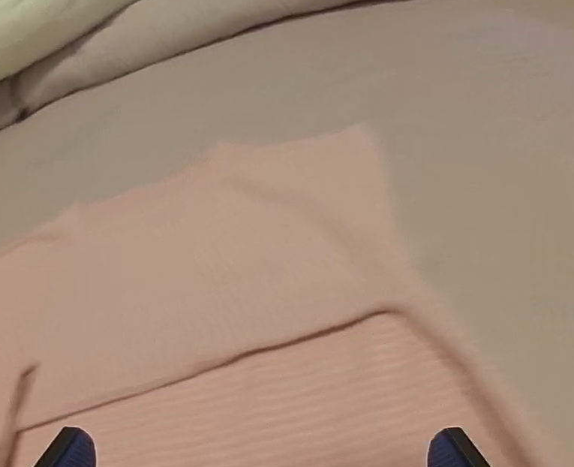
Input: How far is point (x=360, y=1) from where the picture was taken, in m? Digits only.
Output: 0.543
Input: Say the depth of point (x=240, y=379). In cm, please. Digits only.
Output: 21.1
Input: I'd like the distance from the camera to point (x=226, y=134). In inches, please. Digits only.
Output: 14.8
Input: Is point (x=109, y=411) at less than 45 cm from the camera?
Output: Yep
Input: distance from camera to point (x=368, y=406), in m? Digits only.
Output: 0.188
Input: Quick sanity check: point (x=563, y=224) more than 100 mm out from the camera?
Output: Yep
